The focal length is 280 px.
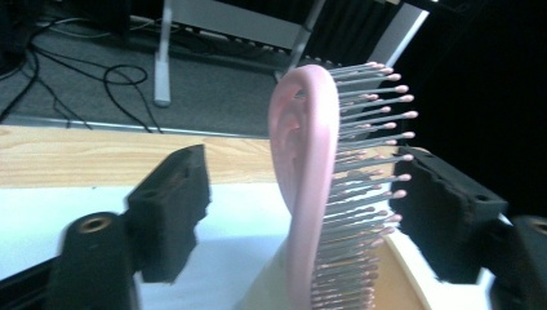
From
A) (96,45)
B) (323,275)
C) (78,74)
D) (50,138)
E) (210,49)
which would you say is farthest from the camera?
(210,49)

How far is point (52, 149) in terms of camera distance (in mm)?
283

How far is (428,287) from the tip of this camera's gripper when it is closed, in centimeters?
12.3

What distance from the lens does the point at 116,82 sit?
130.4cm

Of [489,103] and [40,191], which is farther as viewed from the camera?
[489,103]

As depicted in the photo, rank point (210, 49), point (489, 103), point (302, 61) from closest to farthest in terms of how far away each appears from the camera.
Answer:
point (489, 103) < point (210, 49) < point (302, 61)

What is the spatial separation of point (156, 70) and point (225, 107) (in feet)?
1.272

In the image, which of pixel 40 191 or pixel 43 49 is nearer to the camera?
pixel 40 191

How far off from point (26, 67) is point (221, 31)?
0.885 metres

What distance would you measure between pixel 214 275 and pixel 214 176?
0.125m

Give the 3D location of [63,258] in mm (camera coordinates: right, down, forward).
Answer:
(-40, 20, 54)

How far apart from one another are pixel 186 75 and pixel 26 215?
143.4cm

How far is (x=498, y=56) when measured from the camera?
107.4 cm

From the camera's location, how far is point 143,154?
1.059ft

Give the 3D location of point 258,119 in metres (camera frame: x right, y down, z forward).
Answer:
(-0.072, -0.187, 1.489)

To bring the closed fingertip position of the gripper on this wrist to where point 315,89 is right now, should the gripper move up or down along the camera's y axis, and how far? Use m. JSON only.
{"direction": "up", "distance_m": 0.022}

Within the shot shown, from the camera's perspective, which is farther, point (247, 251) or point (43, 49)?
point (43, 49)

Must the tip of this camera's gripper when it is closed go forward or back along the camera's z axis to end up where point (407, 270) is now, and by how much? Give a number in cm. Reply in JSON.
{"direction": "forward", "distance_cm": 6.0}

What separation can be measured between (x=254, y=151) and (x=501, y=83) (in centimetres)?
115.0

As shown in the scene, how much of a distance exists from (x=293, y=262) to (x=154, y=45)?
182.0 cm

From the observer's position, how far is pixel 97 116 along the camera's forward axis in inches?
44.22

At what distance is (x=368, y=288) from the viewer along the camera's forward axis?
79 mm

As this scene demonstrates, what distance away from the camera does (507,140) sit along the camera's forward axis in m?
1.023

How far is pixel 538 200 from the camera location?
0.941 metres

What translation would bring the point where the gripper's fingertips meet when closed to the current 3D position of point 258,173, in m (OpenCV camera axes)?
(-0.028, 0.018, 0.244)

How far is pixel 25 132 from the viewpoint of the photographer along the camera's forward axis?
0.941ft

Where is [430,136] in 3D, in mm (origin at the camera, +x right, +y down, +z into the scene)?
(751, -87, 1320)
